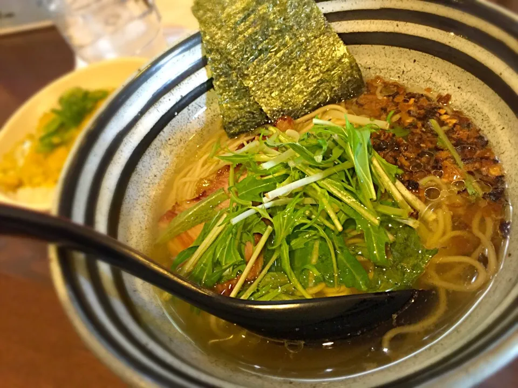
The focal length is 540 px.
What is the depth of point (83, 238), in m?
0.151
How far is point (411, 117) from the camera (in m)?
0.226
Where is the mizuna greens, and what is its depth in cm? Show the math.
Location: (305, 217)
Endpoints: (161, 237), (422, 207)
Size in pixels = √((422 - 161)² + (237 - 207)²) = 263 px
True size ≈ 9.7 cm
Depth = focal length × true size / size in pixels = 540 × 9.7 / 263 = 19.9 cm
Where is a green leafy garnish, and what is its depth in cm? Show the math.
Location: (68, 117)
Endpoints: (38, 151), (94, 90)
Size in pixels = √((94 - 38)² + (151 - 90)²) = 83 px
True size ≈ 4.7 cm
Depth = focal length × true size / size in pixels = 540 × 4.7 / 83 = 30.6 cm
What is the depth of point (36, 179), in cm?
29.3
